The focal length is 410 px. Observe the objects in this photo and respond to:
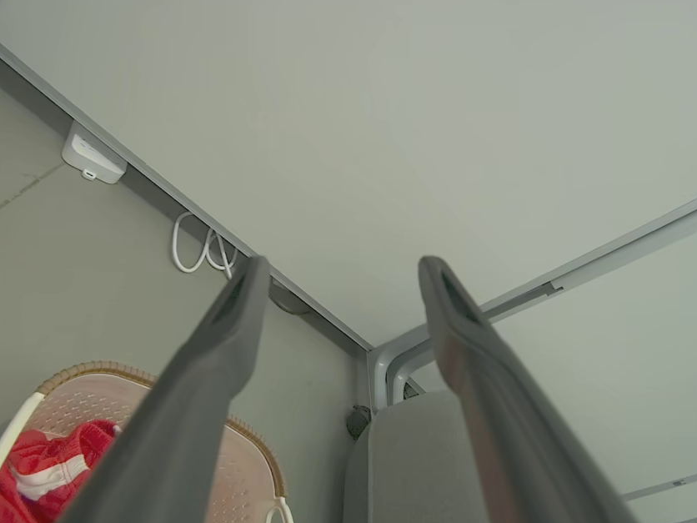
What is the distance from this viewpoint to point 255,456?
0.50 m

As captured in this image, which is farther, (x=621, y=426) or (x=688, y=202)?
(x=621, y=426)

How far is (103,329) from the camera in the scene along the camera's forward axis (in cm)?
57.1

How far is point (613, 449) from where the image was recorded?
1.25 metres

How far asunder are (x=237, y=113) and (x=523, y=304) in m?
0.68

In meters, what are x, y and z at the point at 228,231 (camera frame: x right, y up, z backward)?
(-0.224, 0.057, -0.757)

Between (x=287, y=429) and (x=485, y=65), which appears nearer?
(x=485, y=65)

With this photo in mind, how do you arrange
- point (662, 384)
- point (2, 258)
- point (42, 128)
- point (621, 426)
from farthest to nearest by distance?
point (621, 426)
point (662, 384)
point (42, 128)
point (2, 258)

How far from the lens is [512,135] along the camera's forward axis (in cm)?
62.3

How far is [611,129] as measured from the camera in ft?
2.00

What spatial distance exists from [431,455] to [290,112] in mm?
565

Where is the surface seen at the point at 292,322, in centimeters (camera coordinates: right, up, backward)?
(-12.5, -13.3, -91.0)

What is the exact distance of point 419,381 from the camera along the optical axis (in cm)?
105.5

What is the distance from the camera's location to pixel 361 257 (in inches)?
31.21

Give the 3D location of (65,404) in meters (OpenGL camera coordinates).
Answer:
(-0.274, -0.138, -0.398)

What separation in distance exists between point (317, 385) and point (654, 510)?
51.94 inches

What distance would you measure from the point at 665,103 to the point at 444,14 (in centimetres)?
37.1

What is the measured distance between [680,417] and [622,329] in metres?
0.49

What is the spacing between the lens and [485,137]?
0.63 metres

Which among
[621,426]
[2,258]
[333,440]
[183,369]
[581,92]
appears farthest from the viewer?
[621,426]

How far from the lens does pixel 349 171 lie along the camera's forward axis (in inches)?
26.44

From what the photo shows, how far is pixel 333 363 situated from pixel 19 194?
66.9cm
